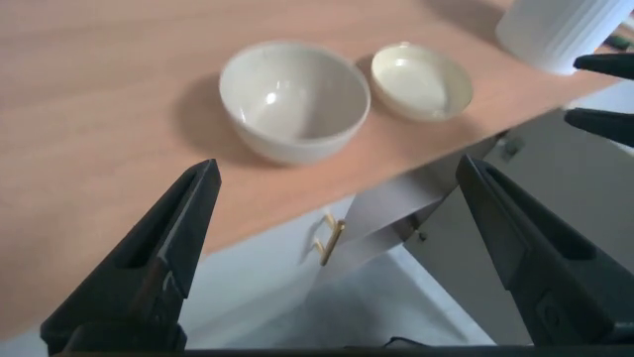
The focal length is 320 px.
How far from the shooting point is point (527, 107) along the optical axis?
0.472 m

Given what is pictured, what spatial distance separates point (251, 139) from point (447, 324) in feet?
3.344

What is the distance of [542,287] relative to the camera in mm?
81

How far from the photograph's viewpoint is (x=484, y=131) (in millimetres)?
427

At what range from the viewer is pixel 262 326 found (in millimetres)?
889

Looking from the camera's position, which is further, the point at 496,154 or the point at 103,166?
the point at 496,154

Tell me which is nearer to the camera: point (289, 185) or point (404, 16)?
point (289, 185)

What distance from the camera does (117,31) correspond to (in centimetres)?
40.3

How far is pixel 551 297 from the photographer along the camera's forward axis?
0.256 feet

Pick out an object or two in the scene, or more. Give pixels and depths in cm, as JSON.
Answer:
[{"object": "deep cream bowl", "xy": [295, 99], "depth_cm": 37.0}, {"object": "white ribbed appliance", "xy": [555, 29], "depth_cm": 49.1}, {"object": "shallow cream dish", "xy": [421, 81], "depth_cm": 45.7}]

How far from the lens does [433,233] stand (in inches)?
36.39

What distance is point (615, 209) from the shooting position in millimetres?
530

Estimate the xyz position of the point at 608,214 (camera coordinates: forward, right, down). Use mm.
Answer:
(540, 493, 54)

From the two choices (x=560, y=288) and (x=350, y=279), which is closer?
(x=560, y=288)

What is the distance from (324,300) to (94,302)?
958mm

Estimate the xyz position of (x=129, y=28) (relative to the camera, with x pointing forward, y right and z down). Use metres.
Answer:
(0.411, -0.240, -0.198)

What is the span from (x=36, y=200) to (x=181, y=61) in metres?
0.215

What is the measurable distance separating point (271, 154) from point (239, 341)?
0.735 metres
